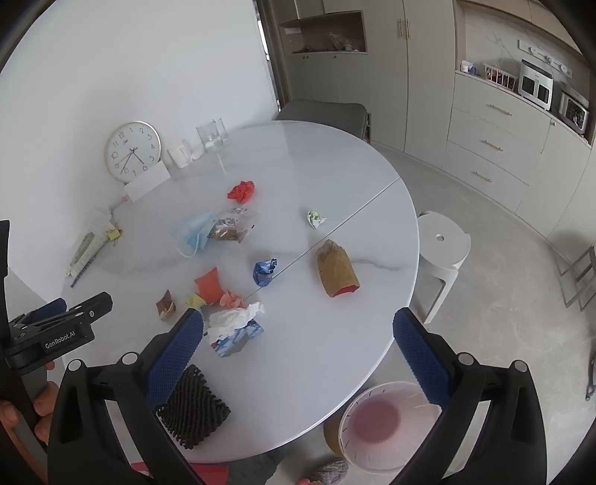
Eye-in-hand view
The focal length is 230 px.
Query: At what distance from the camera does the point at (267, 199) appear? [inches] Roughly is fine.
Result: 23 inches
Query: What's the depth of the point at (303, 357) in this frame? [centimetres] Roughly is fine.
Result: 32 centimetres
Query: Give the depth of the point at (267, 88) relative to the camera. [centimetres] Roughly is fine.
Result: 96 centimetres
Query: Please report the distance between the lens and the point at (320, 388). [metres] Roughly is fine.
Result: 0.29 metres
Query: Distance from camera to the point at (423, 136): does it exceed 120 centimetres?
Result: yes
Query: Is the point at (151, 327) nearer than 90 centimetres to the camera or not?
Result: yes
